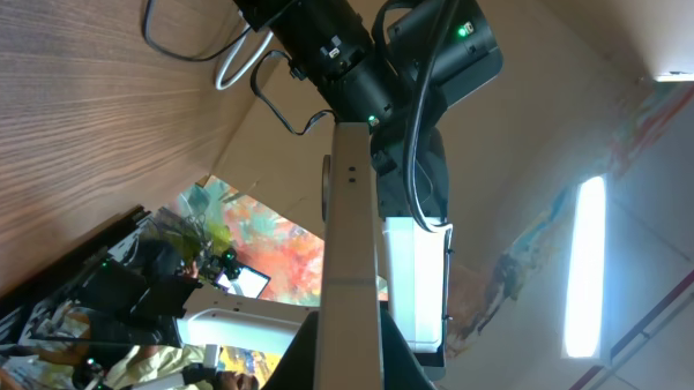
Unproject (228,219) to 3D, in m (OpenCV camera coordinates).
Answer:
(-0.783, 0.164, 2.466)

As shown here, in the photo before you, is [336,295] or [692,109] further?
[692,109]

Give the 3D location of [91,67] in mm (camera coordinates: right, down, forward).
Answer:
(-187, -93, 272)

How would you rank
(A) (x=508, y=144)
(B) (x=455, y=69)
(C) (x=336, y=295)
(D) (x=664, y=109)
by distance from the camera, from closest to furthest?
(C) (x=336, y=295)
(B) (x=455, y=69)
(A) (x=508, y=144)
(D) (x=664, y=109)

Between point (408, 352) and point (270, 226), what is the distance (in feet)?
8.13

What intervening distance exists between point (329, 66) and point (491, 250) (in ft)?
2.99

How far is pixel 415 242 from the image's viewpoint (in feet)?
1.07

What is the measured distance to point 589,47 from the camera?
87.2 centimetres

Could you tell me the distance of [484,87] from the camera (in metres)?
0.90

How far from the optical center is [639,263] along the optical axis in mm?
2239

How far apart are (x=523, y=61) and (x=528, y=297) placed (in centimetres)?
244.9

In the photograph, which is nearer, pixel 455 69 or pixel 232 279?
pixel 455 69

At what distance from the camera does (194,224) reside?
2408 mm

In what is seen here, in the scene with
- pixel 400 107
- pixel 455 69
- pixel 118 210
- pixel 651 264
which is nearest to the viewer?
pixel 455 69

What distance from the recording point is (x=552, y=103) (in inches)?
36.00

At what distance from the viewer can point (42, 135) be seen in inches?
10.58

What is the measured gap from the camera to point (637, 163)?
2477mm

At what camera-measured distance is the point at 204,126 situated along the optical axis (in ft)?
2.12

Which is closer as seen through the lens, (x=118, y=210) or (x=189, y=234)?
(x=118, y=210)

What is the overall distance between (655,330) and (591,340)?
0.67 metres

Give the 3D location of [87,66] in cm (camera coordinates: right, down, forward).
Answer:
(-18.6, -9.2, 26.6)

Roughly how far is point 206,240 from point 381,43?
2413mm

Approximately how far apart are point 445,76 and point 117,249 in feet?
1.59
